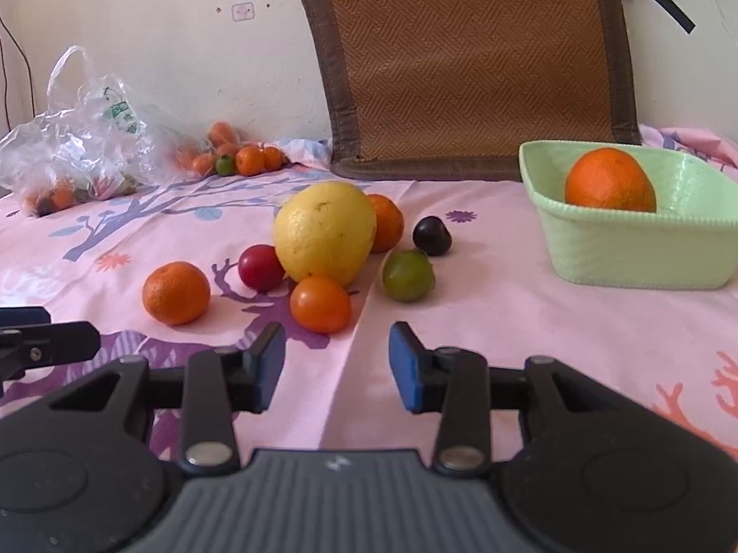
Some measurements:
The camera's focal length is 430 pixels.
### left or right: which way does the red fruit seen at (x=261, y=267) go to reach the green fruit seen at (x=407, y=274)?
right

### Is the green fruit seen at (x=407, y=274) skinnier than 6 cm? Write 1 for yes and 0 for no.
1

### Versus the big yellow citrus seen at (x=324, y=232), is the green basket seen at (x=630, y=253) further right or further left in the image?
right

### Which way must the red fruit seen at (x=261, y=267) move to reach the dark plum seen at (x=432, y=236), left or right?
right

